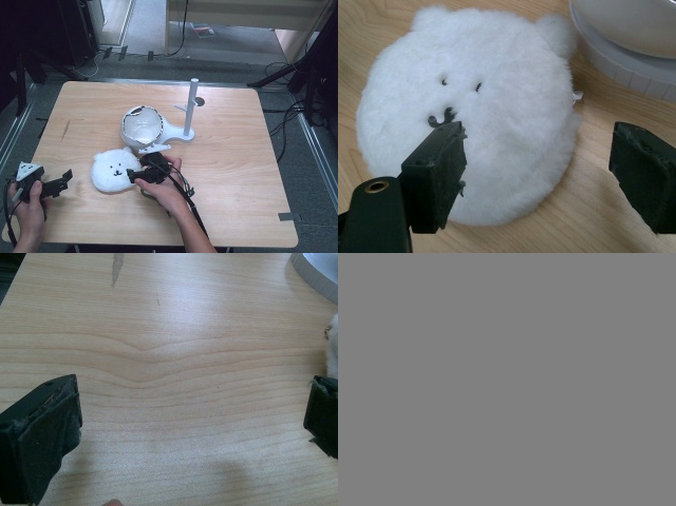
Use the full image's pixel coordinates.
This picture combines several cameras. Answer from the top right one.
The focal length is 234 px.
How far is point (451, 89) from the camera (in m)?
0.14
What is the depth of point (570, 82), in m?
0.13
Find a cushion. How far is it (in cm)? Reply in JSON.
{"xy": [469, 103], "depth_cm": 13.3}
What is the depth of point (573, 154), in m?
0.14
